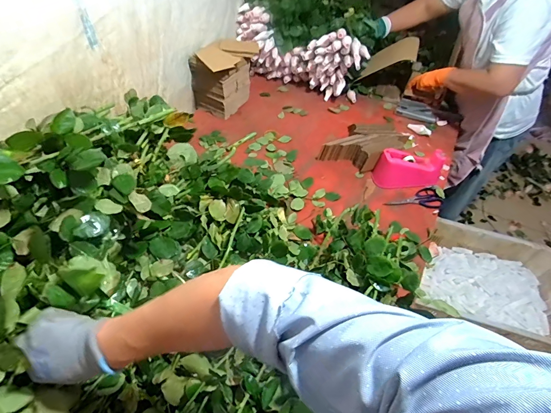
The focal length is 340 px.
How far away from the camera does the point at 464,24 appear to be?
1267mm

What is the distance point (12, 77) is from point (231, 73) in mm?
650

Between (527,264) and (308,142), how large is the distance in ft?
4.149

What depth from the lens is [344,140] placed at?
1103 mm

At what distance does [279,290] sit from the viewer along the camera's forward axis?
0.320 metres

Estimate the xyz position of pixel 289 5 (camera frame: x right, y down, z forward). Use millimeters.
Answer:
(57, -807, 1369)

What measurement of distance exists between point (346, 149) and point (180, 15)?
0.663m

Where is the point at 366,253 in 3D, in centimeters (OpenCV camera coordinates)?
(18.7, 9.7, 70.5)

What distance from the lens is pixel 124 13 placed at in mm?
864

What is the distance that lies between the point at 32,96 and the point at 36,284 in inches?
18.39

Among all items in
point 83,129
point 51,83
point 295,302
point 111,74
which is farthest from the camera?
point 111,74

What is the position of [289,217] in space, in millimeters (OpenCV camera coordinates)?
(39, 30, 964)

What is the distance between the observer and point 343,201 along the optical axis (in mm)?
1065

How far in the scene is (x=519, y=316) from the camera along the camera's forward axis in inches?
57.25

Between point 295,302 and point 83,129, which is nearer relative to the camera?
point 295,302

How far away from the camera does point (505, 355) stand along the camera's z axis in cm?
20.0

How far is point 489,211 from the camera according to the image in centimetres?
227.2

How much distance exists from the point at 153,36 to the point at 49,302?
0.803 meters

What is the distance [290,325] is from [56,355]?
31.2 cm

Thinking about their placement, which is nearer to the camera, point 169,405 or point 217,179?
point 169,405

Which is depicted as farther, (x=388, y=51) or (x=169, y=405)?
(x=388, y=51)

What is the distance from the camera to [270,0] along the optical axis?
137.3cm

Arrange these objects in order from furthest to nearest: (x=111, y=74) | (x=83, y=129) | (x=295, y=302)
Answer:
(x=111, y=74), (x=83, y=129), (x=295, y=302)
